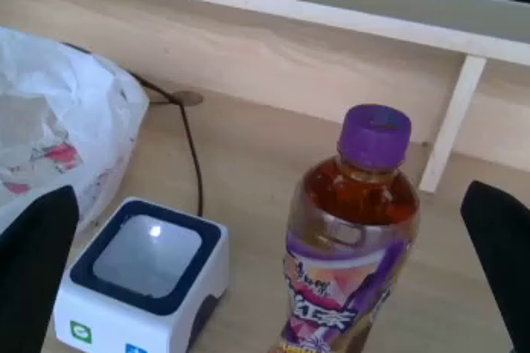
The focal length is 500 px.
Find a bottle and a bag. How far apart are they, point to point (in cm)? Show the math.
Bottle: at (352, 225), depth: about 22.1 cm
Bag: at (0, 119), depth: about 60.4 cm
Offset across the image: about 36.4 cm
Depth offset = 60.4 - 22.1 = 38.3 cm
Straight-line distance = sqrt(offset across the image^2 + depth offset^2) = sqrt(36.4^2 + 38.3^2) = 52.8 cm
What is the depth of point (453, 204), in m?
0.53
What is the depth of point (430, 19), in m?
0.46
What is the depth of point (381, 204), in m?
0.22
